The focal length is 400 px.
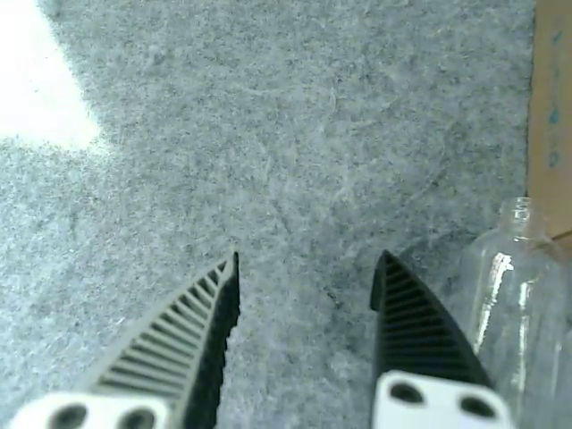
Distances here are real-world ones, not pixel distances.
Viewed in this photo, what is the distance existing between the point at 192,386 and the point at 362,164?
0.153 meters

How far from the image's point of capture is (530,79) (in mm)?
216

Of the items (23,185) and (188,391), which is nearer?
(188,391)

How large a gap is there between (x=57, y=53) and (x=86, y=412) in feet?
0.774

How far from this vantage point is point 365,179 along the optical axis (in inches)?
8.09

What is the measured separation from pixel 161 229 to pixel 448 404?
165mm

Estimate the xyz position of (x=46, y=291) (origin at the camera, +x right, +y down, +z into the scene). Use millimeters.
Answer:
(-121, 37, 205)

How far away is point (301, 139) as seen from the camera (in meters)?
0.214

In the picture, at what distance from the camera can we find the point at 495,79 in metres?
0.216

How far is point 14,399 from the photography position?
193mm

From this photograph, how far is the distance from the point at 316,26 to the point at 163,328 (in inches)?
7.80

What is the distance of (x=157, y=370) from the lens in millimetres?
85

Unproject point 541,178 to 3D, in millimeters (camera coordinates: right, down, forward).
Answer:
(122, -19, 193)

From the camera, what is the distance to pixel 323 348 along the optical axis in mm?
188

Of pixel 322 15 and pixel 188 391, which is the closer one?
pixel 188 391

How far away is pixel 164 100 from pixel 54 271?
10.7 centimetres

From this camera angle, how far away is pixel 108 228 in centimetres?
21.0

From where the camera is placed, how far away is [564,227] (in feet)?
0.566

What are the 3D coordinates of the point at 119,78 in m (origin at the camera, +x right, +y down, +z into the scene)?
(-0.095, -0.080, 0.231)

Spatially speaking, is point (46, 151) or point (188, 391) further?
point (46, 151)

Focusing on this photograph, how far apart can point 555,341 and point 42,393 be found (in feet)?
0.782
